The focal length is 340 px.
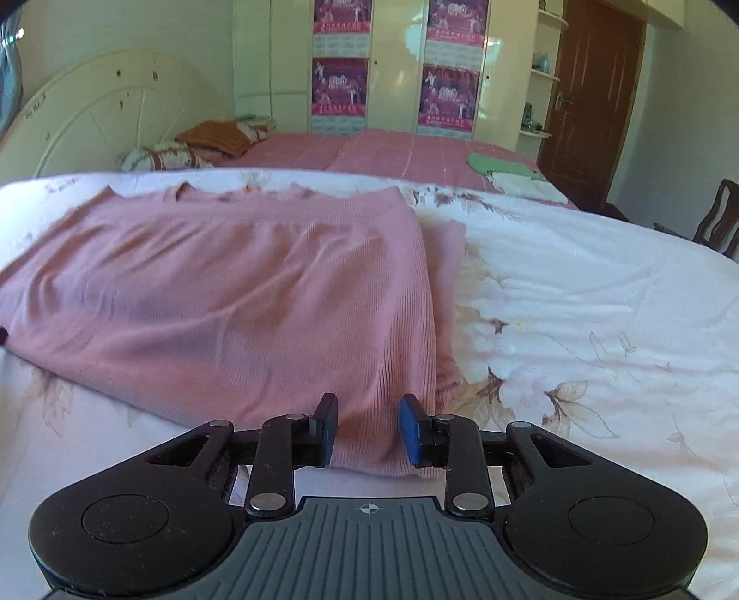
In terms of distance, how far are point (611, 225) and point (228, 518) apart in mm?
503

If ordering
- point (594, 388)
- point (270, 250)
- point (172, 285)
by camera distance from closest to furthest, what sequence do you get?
point (594, 388) → point (172, 285) → point (270, 250)

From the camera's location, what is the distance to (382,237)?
0.928 feet

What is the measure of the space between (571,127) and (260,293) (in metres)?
3.06

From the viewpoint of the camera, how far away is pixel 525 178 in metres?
1.19

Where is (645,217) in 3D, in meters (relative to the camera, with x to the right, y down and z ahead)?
(2.287, -0.853, 2.101)

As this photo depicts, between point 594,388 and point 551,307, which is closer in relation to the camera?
point 594,388

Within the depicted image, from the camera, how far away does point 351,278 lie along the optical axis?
0.24 meters

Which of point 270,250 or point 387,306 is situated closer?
point 387,306

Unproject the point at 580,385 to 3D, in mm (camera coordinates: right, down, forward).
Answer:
(134, 42, 188)

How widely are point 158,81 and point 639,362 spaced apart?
198.8cm

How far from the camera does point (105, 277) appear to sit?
23.2cm

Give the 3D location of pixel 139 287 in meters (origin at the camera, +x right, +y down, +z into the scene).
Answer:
(-0.176, -0.025, 0.221)

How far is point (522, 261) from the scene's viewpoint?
0.29 m

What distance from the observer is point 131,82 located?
38.89 inches

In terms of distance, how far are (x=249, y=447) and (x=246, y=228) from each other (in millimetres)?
254

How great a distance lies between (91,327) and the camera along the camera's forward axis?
0.20 meters

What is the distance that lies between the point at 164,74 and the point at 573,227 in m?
1.90

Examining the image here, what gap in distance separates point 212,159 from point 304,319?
59.70 inches

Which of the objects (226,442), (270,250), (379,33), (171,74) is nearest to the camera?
(226,442)

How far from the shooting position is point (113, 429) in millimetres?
148

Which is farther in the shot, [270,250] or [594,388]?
[270,250]

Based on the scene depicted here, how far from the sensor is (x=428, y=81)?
6.038ft
